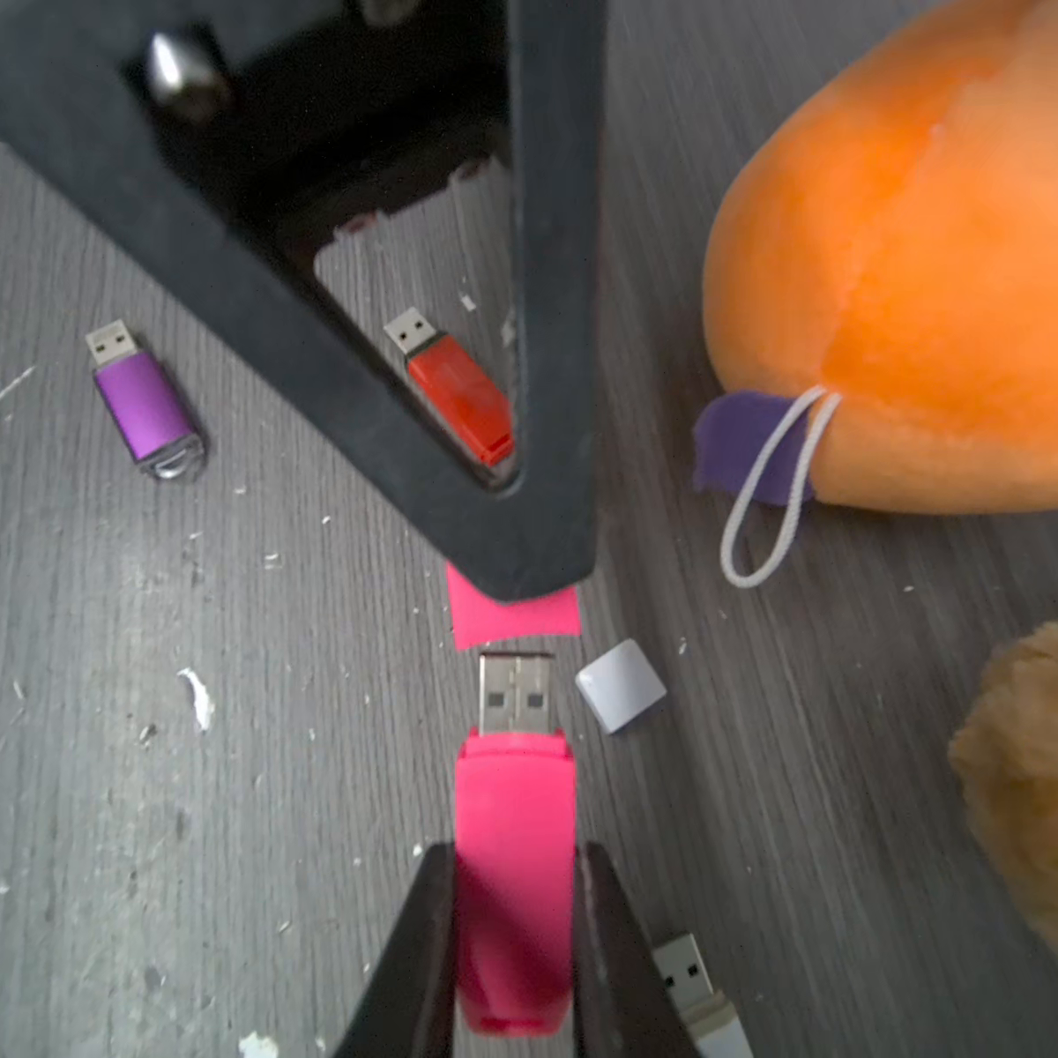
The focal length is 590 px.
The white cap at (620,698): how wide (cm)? Something like 1.9 centimeters.
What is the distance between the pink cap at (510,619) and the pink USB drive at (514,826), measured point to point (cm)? Somewhere around 2.8 centimeters.
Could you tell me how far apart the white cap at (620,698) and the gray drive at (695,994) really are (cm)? It comes to 6.2 centimeters.
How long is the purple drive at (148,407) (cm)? About 5.1 centimeters, I think.
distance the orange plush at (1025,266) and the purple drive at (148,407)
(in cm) Somewhere around 20.3 centimeters.
